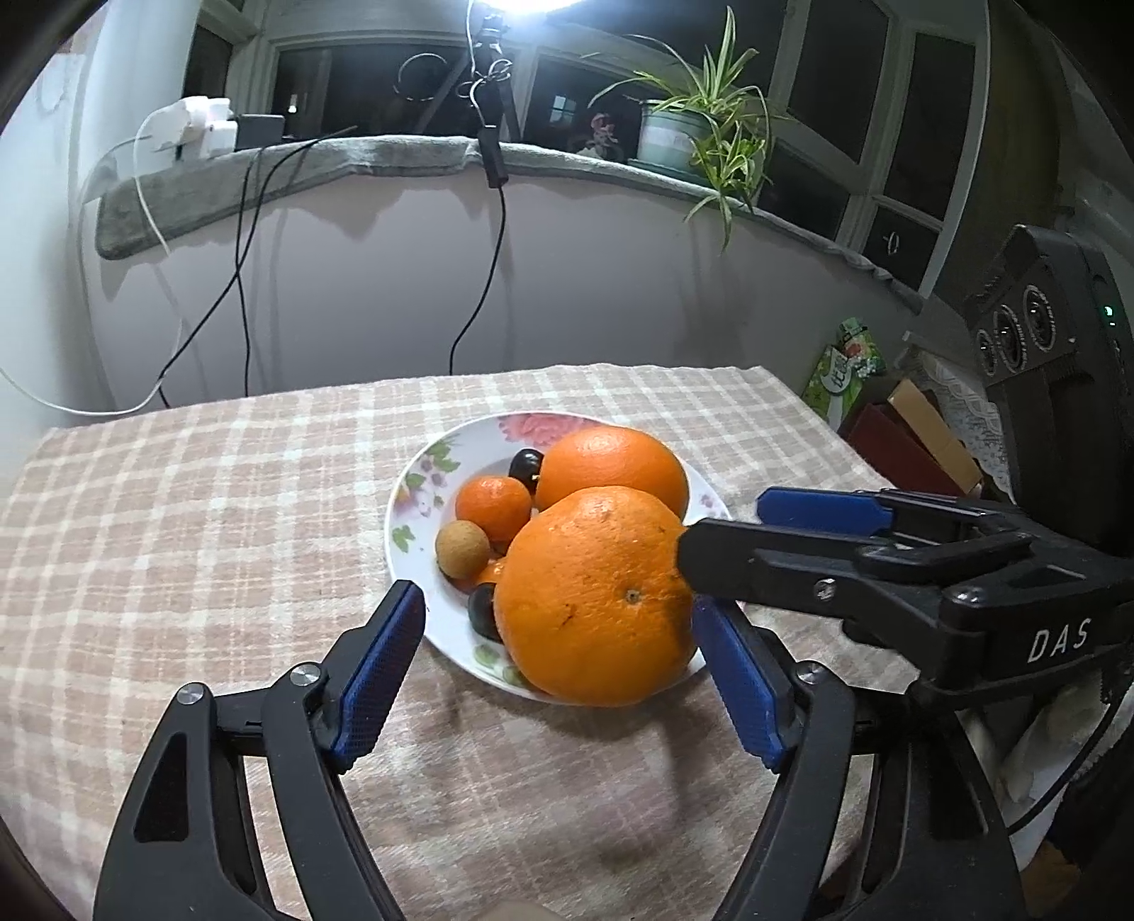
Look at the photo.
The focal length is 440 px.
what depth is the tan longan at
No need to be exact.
179 mm.

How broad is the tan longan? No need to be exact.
25 mm.

